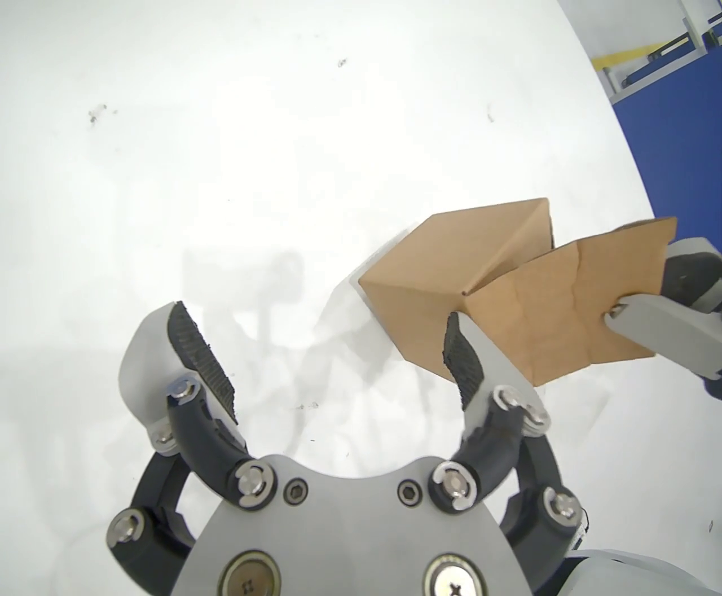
Looking at this photo, is point (491,359) or point (190,214) farther from where the picture was taken? -> point (190,214)
Given point (532,246) and point (303,249), return the one farther from the camera. -> point (303,249)
Does point (168,143) lie beyond 400 mm of the camera? Reply YES or NO. -> NO
Does point (522,516) lie farther from the camera than point (98,534)? Reply YES or NO. -> NO
Estimate the distance that separates point (168,143) and point (532,246). Roughly is fine. -> roughly 214 mm
